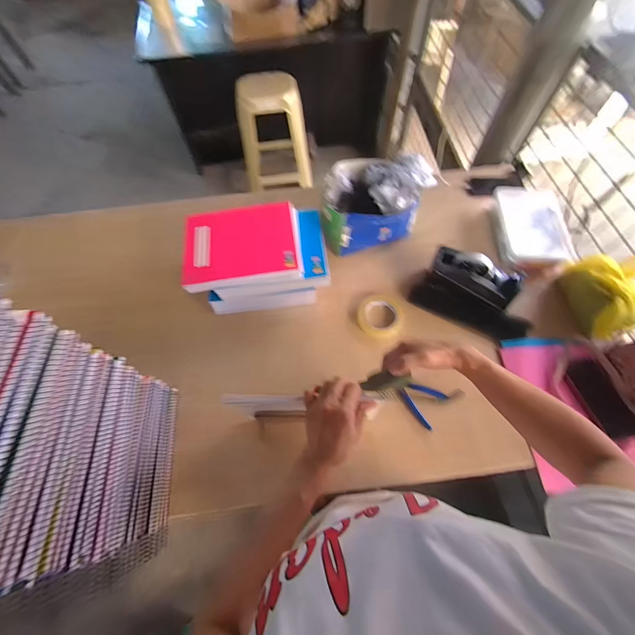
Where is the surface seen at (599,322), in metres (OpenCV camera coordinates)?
(0.636, 0.012, 0.664)

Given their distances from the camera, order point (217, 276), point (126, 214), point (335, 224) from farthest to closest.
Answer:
point (126, 214) > point (335, 224) > point (217, 276)

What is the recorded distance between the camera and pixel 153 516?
0.517 metres

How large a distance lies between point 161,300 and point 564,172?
1158 millimetres

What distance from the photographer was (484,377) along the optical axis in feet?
1.347

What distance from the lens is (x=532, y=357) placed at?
2.125 feet

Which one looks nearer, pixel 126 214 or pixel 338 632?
pixel 338 632

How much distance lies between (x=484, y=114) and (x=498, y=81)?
0.102 m

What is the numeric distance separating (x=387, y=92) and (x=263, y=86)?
2.970 feet

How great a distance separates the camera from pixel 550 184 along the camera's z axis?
0.880 m

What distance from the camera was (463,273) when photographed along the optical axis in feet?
2.196

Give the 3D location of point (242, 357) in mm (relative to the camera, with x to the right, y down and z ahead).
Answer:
(-212, 113, 828)

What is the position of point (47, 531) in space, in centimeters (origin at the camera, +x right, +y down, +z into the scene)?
(-29.2, 23.1, 31.8)

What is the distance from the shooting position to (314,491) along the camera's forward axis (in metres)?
0.378

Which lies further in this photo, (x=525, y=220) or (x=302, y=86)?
(x=302, y=86)

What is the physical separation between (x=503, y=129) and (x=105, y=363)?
4.063ft

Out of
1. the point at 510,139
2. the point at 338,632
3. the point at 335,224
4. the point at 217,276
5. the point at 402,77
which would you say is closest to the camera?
the point at 338,632

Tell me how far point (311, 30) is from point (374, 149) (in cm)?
85.0

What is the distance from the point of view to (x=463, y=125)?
1.186m

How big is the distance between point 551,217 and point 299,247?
682 millimetres

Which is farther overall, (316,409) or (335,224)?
(335,224)

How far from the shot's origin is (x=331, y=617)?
0.680 ft

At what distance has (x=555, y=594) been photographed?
184 mm
